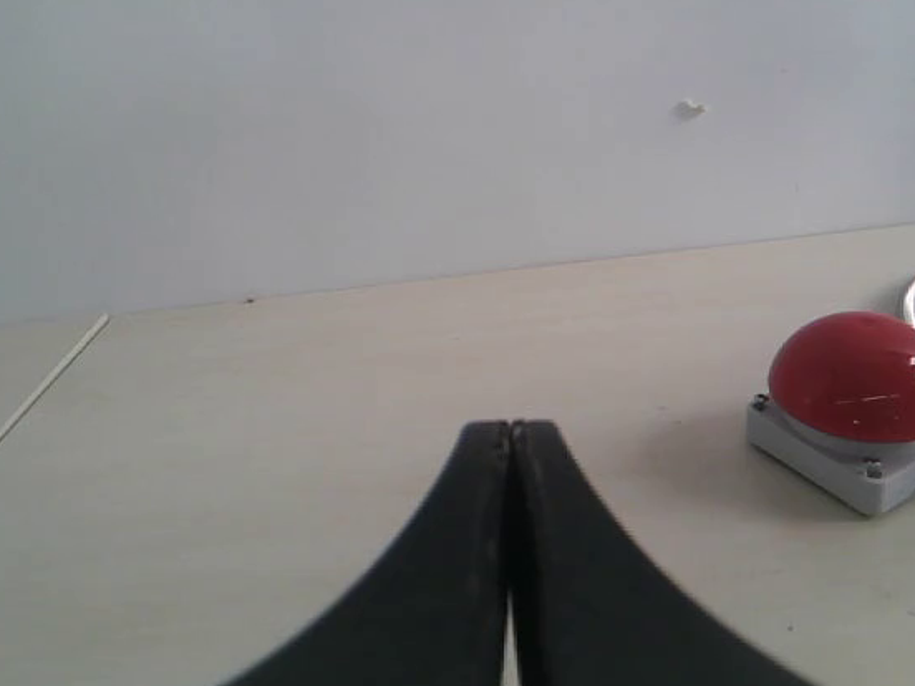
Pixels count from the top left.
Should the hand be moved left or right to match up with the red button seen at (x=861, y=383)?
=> I'd say right.
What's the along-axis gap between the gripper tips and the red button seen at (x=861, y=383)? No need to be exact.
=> 0.25 m in the pointing direction.
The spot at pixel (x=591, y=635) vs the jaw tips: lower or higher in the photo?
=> The spot at pixel (x=591, y=635) is lower in the photo.
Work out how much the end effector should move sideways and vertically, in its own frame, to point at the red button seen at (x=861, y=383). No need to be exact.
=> The gripper should go 0.17 m to the right and 0.12 m down.
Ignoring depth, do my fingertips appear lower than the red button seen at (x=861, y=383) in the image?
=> Yes.
